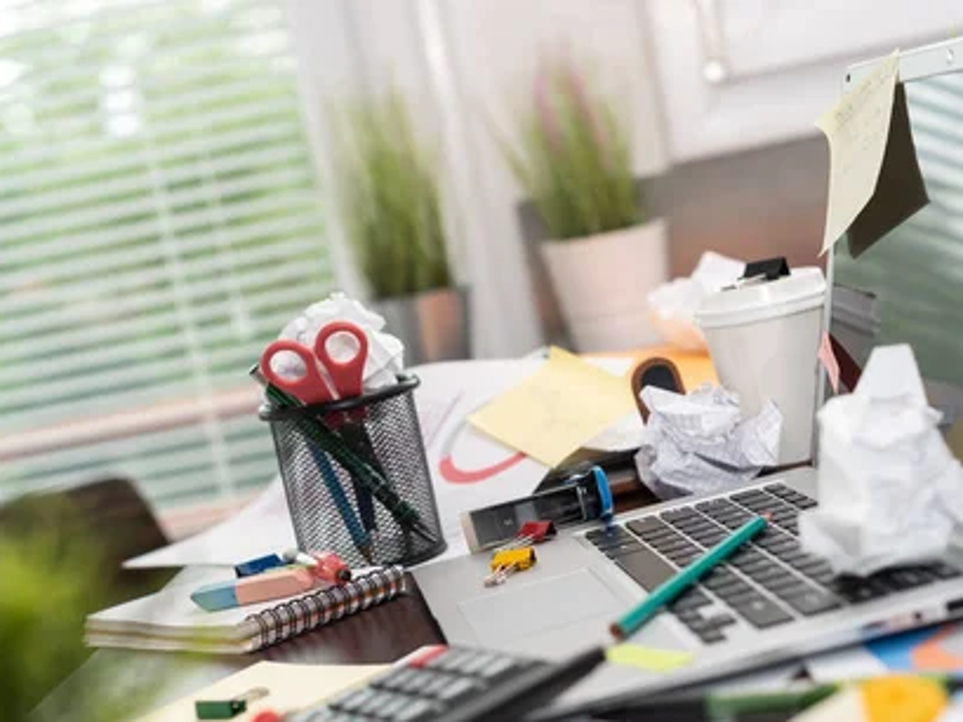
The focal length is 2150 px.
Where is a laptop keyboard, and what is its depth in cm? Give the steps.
Pixel: (752, 565)
Endpoints: (587, 537), (959, 575)
Size in pixels = sqrt((959 - 587)**2 + (575 - 537)**2) = 374 px
Physical size ~ 16.1 cm
Distance = focal length * physical size / size in pixels = 2150 * 16.1 / 374 = 92.6 cm
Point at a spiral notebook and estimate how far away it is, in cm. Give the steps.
Pixel: (236, 622)
Endpoints: (85, 631), (403, 589)
Size in pixels = sqrt((403 - 85)**2 + (631 - 589)**2) = 321 px
Physical size ~ 15.9 cm
Distance = focal length * physical size / size in pixels = 2150 * 15.9 / 321 = 106.5 cm
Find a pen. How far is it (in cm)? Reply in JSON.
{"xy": [742, 706], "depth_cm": 78.6}
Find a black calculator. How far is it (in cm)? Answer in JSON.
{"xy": [429, 718], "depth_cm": 79.9}
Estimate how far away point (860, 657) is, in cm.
83.5
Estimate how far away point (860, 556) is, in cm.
85.8
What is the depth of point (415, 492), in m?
1.140
